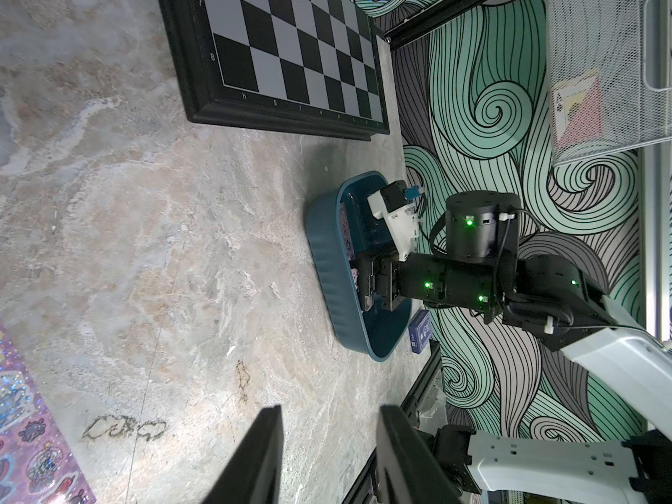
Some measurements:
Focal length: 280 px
Find the depth of the spot at (478, 184).
[A] 405 mm [B] 660 mm
[B]

Depth ordering question: the spot at (267, 430) in front of the spot at (525, 113) relative to the camera?
[A] No [B] Yes
[B]

What's the distance to the spot at (232, 394) from the camera position?
[A] 282 mm [B] 182 mm
[A]

Which of the spot at (580, 211) and the spot at (425, 460) is at the front, depth-wise?
[A] the spot at (425, 460) [B] the spot at (580, 211)
[A]

Give me the range from the camera to the spot at (396, 360).
[A] 886 mm [B] 577 mm
[B]

